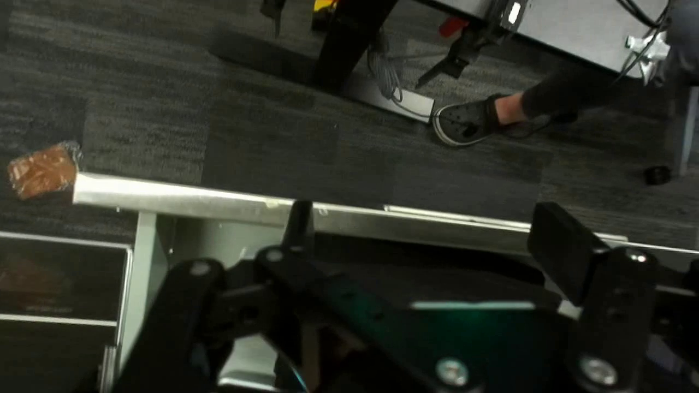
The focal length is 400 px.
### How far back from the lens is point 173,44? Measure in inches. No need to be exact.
46

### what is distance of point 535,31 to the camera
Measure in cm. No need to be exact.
47

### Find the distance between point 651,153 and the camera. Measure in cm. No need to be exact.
145

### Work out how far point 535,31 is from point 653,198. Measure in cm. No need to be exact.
132

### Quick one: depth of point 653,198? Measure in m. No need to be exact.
1.45

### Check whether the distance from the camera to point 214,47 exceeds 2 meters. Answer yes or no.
no

